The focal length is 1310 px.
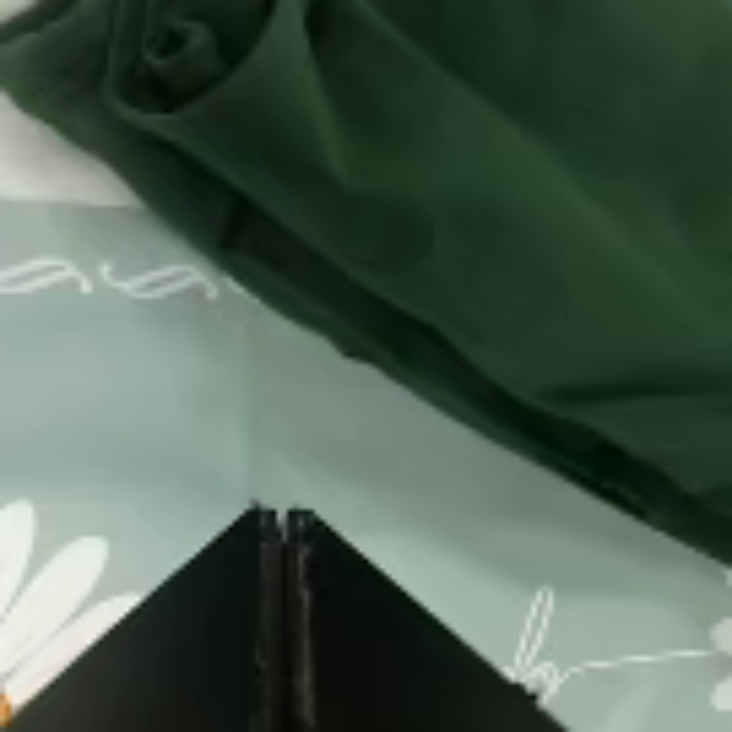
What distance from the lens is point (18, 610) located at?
1.050ft

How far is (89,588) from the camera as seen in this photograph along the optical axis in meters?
0.329

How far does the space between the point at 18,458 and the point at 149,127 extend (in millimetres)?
90

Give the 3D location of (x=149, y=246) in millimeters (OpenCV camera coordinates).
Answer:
(-57, -31, 338)

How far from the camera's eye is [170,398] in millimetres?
341

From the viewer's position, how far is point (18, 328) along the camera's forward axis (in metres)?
0.321

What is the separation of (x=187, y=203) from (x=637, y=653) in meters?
0.207

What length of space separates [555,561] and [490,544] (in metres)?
0.025

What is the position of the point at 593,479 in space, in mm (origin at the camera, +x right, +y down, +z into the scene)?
(70, 35, 407)

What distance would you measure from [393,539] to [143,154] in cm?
13.0

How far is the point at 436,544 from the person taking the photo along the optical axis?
0.384m

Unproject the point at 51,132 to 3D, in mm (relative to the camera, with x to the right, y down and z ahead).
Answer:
(-79, -59, 324)

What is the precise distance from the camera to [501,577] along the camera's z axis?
0.396 meters

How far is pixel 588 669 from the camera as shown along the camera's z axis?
1.353ft

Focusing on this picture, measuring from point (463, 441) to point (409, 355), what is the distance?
1.35 inches

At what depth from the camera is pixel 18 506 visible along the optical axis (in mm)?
320

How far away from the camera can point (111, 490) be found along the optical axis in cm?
33.3

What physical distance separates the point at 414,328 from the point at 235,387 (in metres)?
0.057
